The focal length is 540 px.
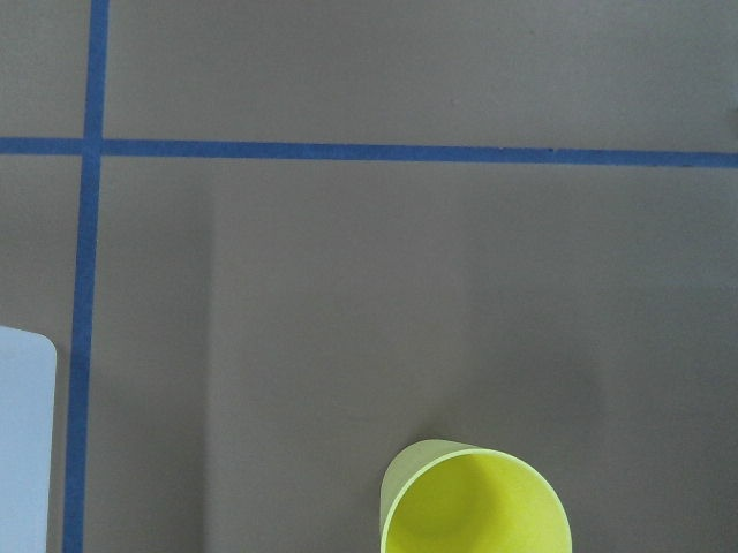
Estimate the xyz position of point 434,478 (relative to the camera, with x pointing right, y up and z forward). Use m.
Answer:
(0.034, -0.106, 0.286)

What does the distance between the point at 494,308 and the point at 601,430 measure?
0.092 m

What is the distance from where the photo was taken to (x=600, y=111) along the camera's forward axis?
327 mm

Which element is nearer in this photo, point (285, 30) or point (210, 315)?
point (210, 315)

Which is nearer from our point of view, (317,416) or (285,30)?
(317,416)

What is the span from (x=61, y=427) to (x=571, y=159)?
1.045 ft

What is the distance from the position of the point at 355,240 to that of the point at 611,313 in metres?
0.155

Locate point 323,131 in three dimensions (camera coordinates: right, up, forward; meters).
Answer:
(-0.026, 0.085, 0.308)

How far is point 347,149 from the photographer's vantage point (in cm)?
30.8

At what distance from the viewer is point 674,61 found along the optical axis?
0.337 meters

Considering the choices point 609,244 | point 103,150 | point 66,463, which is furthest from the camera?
point 609,244

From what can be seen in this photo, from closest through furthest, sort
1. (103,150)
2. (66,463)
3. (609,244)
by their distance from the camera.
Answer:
(66,463), (103,150), (609,244)

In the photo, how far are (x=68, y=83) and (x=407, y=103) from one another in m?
0.190

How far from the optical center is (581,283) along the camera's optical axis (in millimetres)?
313

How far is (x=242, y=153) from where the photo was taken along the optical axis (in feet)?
0.988

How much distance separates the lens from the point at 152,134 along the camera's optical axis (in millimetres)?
297

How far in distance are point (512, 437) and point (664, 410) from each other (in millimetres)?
93

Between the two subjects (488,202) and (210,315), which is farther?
(488,202)

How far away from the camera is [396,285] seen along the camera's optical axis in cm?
30.2

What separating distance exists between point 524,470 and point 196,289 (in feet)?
0.615

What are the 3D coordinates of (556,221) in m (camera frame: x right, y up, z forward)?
(0.110, 0.034, 0.316)

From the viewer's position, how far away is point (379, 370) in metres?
0.295

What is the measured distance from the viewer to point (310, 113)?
30.8 cm
